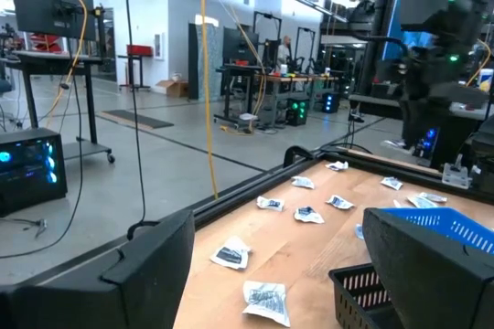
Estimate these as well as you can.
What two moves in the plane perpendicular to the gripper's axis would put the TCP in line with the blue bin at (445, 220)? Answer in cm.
right by 27.6 centimeters, down by 16.6 centimeters

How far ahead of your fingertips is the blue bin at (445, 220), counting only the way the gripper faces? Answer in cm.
28.4 centimeters

